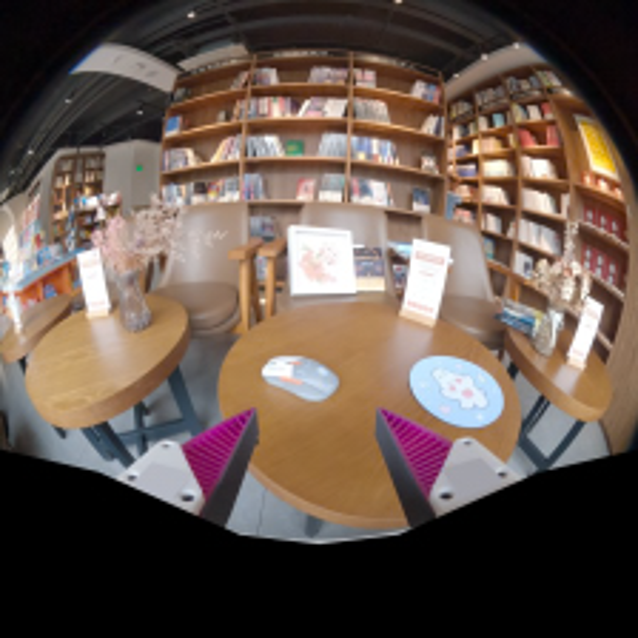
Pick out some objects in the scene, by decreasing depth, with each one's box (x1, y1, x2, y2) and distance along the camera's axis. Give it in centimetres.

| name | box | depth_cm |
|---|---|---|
| book | [296, 179, 316, 199] | 198.8 |
| book | [413, 188, 430, 214] | 187.9 |
| book | [285, 140, 305, 157] | 178.6 |
| brown leather chair | [259, 202, 399, 316] | 116.4 |
| brown leather chair | [154, 202, 262, 336] | 116.3 |
| brown leather chair | [422, 216, 504, 353] | 112.7 |
| book | [353, 245, 385, 291] | 111.9 |
| white framed picture | [288, 225, 356, 296] | 103.3 |
| white sign stand | [399, 239, 450, 328] | 62.6 |
| glass vase | [117, 271, 151, 333] | 48.4 |
| dried pink flowers | [91, 197, 182, 273] | 39.5 |
| round blue mouse pad | [410, 356, 504, 427] | 38.9 |
| computer mouse | [262, 356, 339, 402] | 37.3 |

